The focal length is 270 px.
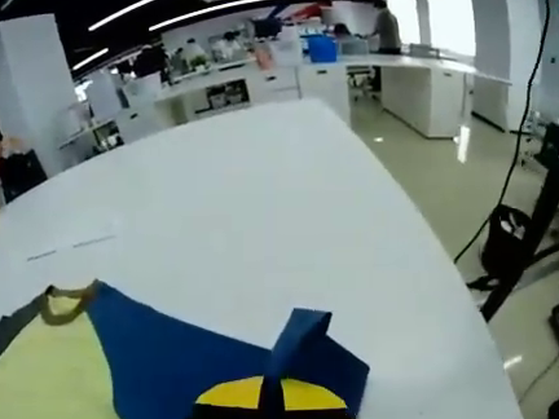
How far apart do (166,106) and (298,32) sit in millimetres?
1336

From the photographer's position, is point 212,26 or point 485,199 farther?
point 212,26

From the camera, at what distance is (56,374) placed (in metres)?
0.191

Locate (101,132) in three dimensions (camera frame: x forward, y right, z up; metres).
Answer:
(2.732, -2.111, 1.021)

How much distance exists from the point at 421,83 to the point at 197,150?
2446 millimetres

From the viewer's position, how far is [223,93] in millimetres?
4487

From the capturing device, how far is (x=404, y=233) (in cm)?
30.5

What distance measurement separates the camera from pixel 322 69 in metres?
1.981

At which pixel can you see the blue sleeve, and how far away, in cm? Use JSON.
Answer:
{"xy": [175, 358], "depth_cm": 21.2}

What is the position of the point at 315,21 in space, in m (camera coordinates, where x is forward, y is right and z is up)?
(5.033, 0.823, 4.241)

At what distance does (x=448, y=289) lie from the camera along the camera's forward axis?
0.230 m

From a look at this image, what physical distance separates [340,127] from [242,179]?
0.967ft

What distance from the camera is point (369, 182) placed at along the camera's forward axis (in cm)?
40.6

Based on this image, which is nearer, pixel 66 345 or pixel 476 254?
pixel 66 345

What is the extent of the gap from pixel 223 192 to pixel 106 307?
0.257 metres

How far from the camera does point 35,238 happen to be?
0.480m

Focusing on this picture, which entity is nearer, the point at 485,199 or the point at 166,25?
the point at 485,199

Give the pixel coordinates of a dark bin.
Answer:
(505, 242)

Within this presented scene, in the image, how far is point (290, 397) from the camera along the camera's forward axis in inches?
3.20
